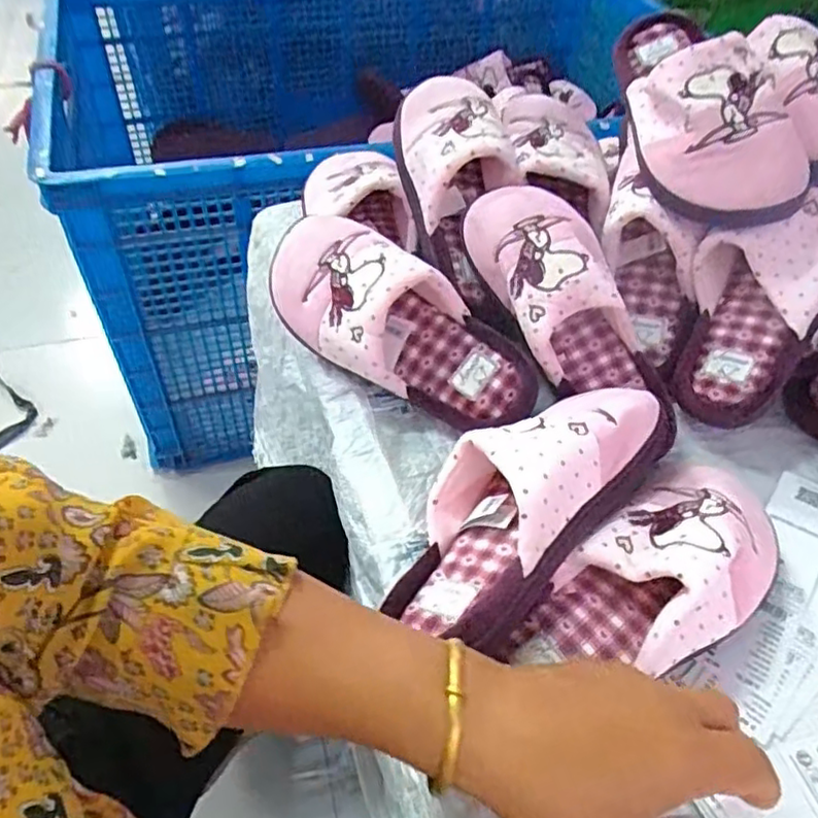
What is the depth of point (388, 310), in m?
0.47
